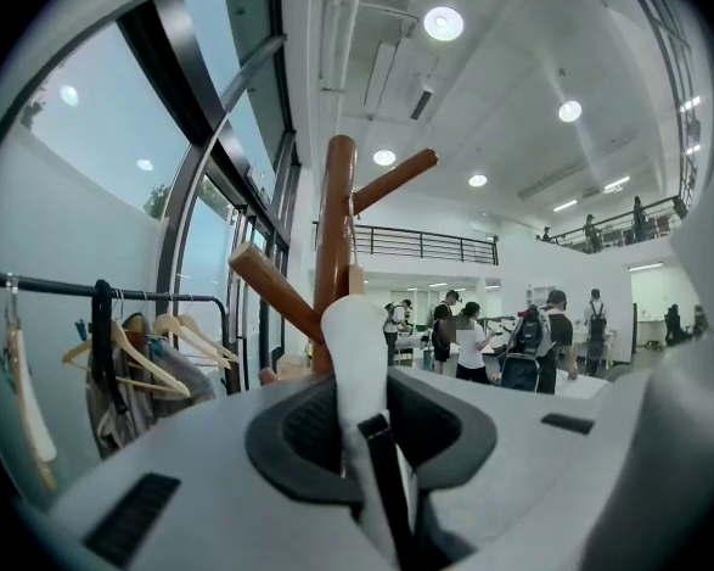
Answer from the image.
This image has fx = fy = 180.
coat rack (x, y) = column 335, row 240
